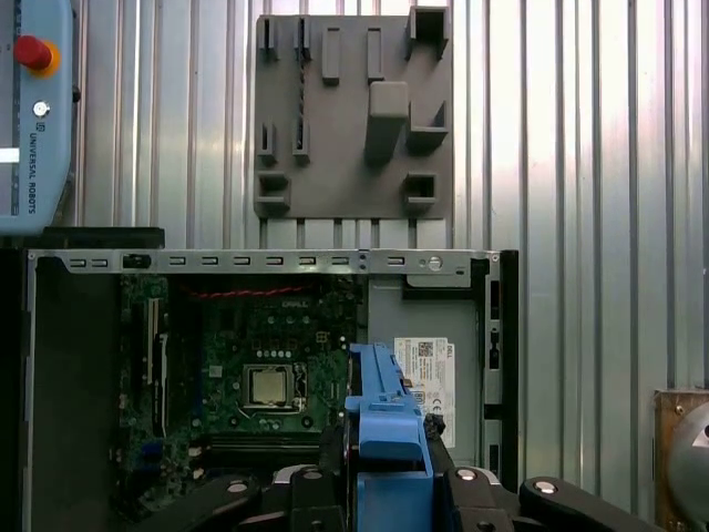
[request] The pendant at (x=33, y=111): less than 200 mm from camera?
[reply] Nope
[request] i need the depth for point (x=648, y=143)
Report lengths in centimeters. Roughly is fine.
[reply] ~47 cm
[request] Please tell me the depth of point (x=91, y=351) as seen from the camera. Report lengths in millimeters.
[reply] ~390 mm
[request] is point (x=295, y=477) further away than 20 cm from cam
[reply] Nope
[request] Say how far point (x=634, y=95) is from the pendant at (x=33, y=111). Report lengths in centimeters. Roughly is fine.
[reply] ~62 cm
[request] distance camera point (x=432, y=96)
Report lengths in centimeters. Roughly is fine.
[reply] ~46 cm
